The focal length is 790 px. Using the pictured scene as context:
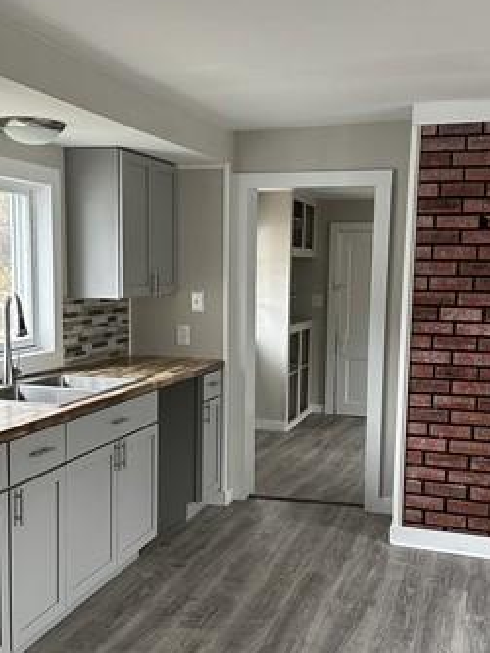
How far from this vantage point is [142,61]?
3202mm

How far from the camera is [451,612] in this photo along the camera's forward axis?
3.43 meters

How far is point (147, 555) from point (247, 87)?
2371mm

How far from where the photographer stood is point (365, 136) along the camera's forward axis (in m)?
4.57

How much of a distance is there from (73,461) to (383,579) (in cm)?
164

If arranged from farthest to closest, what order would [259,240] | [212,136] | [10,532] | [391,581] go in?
[259,240], [212,136], [391,581], [10,532]

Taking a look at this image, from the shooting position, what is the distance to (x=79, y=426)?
10.7 feet

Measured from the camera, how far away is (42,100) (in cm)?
299

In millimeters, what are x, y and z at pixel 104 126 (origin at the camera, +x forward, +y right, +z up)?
(3556, -623, 885)

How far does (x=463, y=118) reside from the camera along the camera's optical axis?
3984mm

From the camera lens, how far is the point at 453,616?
133 inches

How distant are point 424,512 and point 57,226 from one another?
2493 mm

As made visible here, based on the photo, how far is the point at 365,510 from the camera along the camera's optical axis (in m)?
4.78

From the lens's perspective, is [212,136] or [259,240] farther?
[259,240]

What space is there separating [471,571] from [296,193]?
3.82 metres

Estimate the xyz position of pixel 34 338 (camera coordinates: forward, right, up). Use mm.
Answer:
(4210, -1125, -66)

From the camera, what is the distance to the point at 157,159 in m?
4.61

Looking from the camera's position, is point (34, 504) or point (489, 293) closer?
point (34, 504)

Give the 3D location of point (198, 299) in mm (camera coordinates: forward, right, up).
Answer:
(4909, -286, 167)

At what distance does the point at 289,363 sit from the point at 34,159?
343 centimetres

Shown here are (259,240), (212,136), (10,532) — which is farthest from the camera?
(259,240)

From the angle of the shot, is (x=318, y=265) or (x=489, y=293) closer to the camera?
(x=489, y=293)

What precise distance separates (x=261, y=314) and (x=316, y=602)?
3.59m
